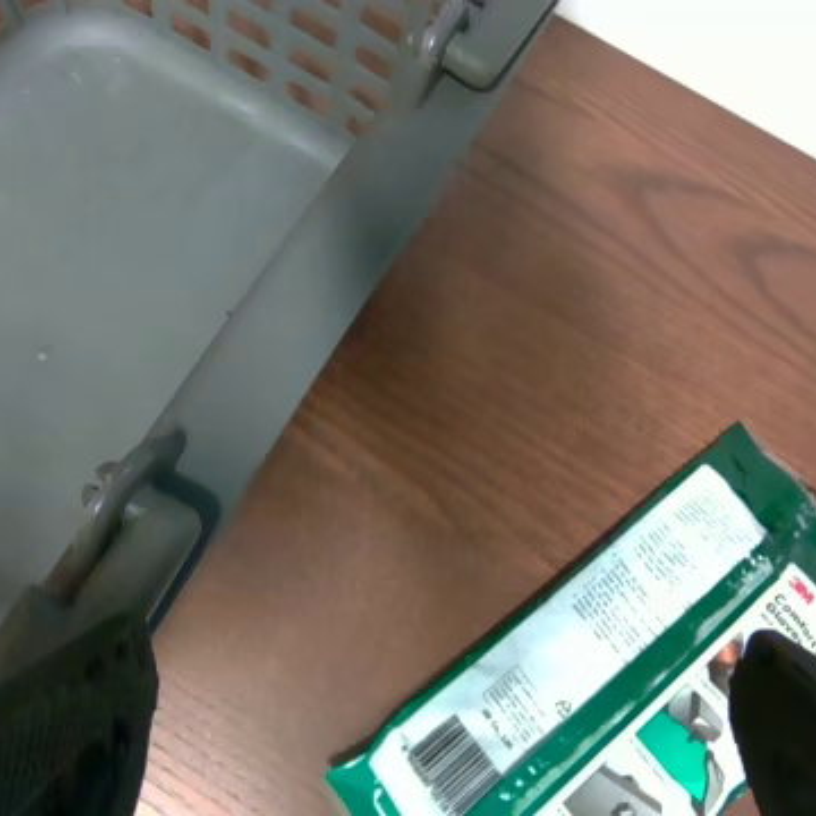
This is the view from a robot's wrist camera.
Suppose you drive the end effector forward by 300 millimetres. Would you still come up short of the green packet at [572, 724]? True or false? false
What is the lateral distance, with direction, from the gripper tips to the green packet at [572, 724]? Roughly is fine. 7 centimetres to the right
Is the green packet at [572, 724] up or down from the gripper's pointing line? down
